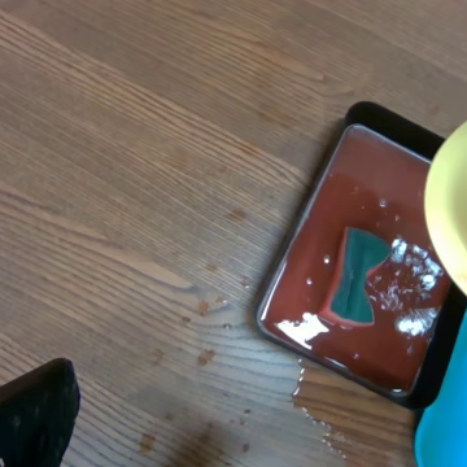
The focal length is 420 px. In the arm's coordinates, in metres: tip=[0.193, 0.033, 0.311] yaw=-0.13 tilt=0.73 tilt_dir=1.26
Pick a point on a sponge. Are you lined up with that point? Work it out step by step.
Sponge: at (347, 310)
Where the gripper would land, going straight down: (226, 354)
Error right in the image ≈ 0.110 m
Error up in the image ≈ 0.042 m
Image right, in the arm's axes = (cos(yaw), sin(yaw)) = (cos(-0.13), sin(-0.13)) = (0.992, -0.130)
Image up, in the arm's axes = (-sin(yaw), cos(yaw)) = (0.130, 0.992)
Move = error right · image right + error up · image up = 0.110 · (0.992, -0.130) + 0.042 · (0.130, 0.992) = (0.115, 0.027) m
Target = tip + move = (0.193, 0.033) + (0.115, 0.027) = (0.308, 0.060) m
Length of the move = √(0.115² + 0.027²) = 0.118 m
Lined up (within 0.02 m)? 0.118 ≥ 0.02, so no
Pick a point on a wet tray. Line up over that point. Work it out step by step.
Wet tray: at (378, 336)
Where the gripper would land, going straight down: (226, 354)
Error right in the image ≈ 0.149 m
Error up in the image ≈ 0.018 m
Image right, in the arm's axes = (cos(yaw), sin(yaw)) = (cos(-0.13), sin(-0.13)) = (0.992, -0.130)
Image up, in the arm's axes = (-sin(yaw), cos(yaw)) = (0.130, 0.992)
Move = error right · image right + error up · image up = 0.149 · (0.992, -0.130) + 0.018 · (0.130, 0.992) = (0.150, -0.002) m
Target = tip + move = (0.193, 0.033) + (0.150, -0.002) = (0.343, 0.031) m
Length of the move = √(0.150² + (-0.002)²) = 0.150 m
Lined up before moving (within 0.02 m)? 0.150 ≥ 0.02, so no
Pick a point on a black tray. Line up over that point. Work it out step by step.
Black tray: at (369, 116)
Where the gripper would land, going straight down: (226, 354)
Error right in the image ≈ 0.141 m
Error up in the image ≈ 0.251 m
Image right, in the arm's axes = (cos(yaw), sin(yaw)) = (cos(-0.13), sin(-0.13)) = (0.992, -0.130)
Image up, in the arm's axes = (-sin(yaw), cos(yaw)) = (0.130, 0.992)
Move = error right · image right + error up · image up = 0.141 · (0.992, -0.130) + 0.251 · (0.130, 0.992) = (0.173, 0.231) m
Target = tip + move = (0.193, 0.033) + (0.173, 0.231) = (0.366, 0.264) m
Length of the move = √(0.173² + 0.231²) = 0.289 m
Lined up before moving (within 0.02 m)? 0.289 ≥ 0.02, so no
